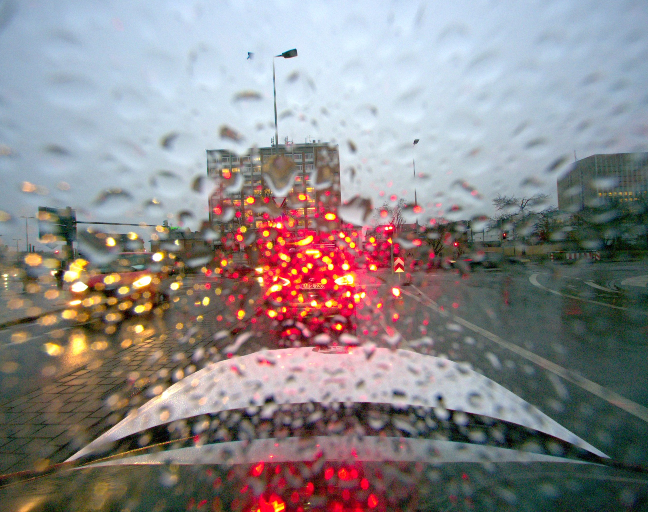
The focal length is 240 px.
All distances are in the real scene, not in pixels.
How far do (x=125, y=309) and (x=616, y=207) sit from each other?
71.6m

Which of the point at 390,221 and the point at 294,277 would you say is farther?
the point at 390,221

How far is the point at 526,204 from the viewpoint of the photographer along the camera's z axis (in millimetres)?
45609

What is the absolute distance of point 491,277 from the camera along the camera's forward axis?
44.4 feet

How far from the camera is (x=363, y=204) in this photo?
15.7 meters

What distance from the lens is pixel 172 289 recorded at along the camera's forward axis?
821 cm

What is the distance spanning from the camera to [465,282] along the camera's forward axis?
11646 millimetres

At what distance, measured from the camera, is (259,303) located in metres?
7.22

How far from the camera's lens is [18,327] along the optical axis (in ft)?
21.4

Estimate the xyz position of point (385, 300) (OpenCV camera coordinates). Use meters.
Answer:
(2.89, 2.33, 12.40)

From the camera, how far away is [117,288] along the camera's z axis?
7.25m

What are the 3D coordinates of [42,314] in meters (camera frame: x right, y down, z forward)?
(-9.59, 1.97, 8.13)

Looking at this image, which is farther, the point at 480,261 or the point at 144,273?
the point at 480,261

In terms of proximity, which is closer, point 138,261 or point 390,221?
point 138,261

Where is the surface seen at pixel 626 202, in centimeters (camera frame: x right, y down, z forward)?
(5392, -933, 4384)

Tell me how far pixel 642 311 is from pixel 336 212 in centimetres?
7442

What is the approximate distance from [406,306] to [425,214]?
15.1 feet

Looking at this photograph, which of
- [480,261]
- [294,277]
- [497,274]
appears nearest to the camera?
[294,277]

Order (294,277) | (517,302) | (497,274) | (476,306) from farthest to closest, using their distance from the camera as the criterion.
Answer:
(497,274) > (517,302) > (476,306) > (294,277)

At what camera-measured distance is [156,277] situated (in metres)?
8.09

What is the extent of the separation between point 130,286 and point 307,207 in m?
8.14

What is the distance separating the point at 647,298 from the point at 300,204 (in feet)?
43.1

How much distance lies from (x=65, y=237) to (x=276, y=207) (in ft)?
58.2
